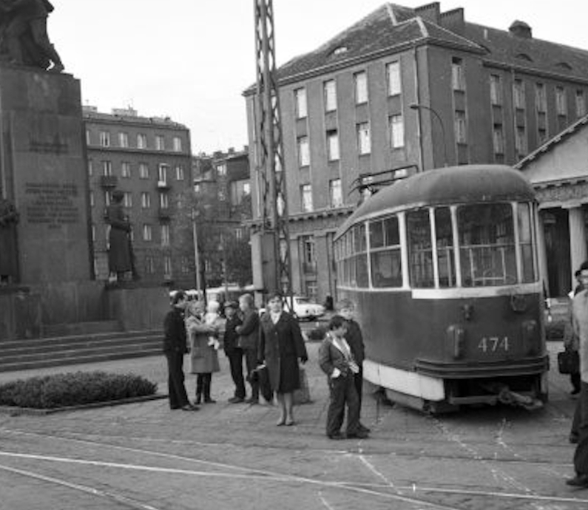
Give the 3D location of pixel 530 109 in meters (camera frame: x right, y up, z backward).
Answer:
(16.39, 10.07, -71.25)

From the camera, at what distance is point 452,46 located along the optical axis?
207ft

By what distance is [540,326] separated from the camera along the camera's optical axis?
1283 cm

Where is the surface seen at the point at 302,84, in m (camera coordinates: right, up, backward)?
(0.55, 11.45, -69.04)

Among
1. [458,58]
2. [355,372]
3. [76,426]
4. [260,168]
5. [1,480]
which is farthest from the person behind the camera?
[458,58]

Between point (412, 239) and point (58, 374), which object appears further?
point (58, 374)

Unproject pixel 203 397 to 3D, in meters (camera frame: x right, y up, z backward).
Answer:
(-1.49, -2.34, -16.94)

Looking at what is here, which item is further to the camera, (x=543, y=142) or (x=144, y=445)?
(x=543, y=142)

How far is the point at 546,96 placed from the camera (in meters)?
73.4

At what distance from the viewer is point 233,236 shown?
7918cm

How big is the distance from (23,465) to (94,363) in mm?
14881

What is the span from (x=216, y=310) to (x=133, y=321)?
2.35 meters

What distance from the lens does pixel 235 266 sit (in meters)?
79.1

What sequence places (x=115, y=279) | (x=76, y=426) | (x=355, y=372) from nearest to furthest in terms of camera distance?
(x=355, y=372) < (x=76, y=426) < (x=115, y=279)

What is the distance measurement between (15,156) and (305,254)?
1767 inches

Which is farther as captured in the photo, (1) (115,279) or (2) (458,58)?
(2) (458,58)

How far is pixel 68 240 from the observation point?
89.1ft

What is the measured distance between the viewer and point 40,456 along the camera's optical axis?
38.3 ft

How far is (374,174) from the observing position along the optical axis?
19.8 metres

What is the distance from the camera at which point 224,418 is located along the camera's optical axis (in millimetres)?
14754

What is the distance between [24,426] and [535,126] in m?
61.1

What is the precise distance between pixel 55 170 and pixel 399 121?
125 ft

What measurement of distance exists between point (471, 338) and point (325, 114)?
55.9 m
